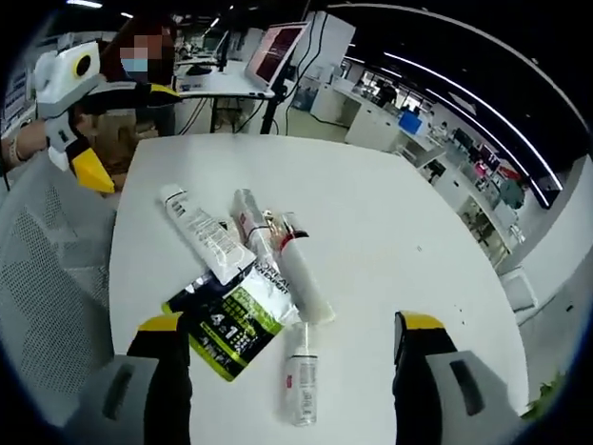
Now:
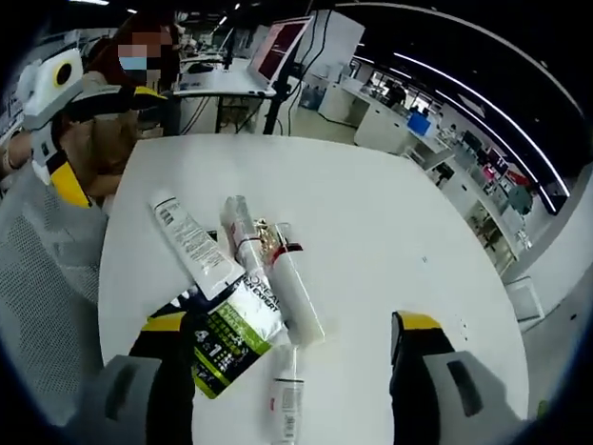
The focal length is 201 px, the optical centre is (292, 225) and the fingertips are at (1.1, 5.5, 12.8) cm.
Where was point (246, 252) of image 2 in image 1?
[255, 240]
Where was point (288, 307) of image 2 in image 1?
[298, 289]
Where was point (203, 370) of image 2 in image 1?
[220, 353]
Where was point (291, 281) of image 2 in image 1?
[299, 265]
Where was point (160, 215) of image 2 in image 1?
[172, 208]
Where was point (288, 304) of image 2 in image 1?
[297, 286]
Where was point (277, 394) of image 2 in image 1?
[293, 370]
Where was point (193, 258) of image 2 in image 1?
[207, 246]
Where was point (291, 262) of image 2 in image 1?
[298, 248]
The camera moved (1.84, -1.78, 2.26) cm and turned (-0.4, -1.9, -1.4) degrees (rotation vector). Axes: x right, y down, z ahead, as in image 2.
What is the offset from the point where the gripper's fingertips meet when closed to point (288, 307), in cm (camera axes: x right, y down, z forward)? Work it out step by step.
Match in image 1: (298, 289)
Lens distortion: too large to triangulate
Estimated depth ≈ 23.0 cm
Right of the camera ≈ -0.4 cm
Down from the camera ≈ 9.9 cm
From the fingertips = (right, down, depth) - fingertips = (-0.4, 9.9, 23.0) - (1.1, 5.5, 12.8) = (-1.5, 4.4, 10.2) cm
Is that point where the fingertips would close? no
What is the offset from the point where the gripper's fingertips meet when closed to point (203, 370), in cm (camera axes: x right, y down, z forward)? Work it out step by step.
Match in image 1: (220, 353)
Lens distortion: too large to triangulate
Estimated depth ≈ 15.4 cm
Right of the camera ≈ -9.3 cm
Down from the camera ≈ 15.1 cm
From the fingertips = (right, down, depth) - fingertips = (-9.3, 15.1, 15.4) - (1.1, 5.5, 12.8) = (-10.4, 9.6, 2.6) cm
Is that point where the fingertips would close? no
